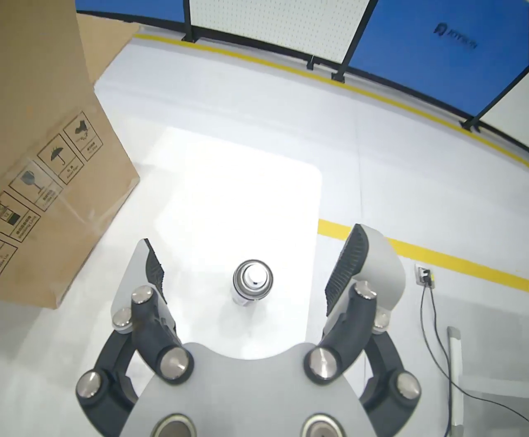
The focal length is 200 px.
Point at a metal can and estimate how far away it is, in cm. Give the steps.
Position in the image: (252, 282)
Edge pixels: (243, 262), (257, 300)
Apparent span = sqrt((257 - 243)^2 + (300 - 262)^2) = 40 px
Real span ≈ 4.7 cm
Distance from the camera = focal length * real span / apparent span = 200 * 4.7 / 40 = 23.5 cm
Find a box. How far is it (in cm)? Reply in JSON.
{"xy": [67, 172], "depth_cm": 21.9}
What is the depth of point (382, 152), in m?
1.46
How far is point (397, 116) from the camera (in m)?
1.73
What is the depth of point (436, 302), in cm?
97.6
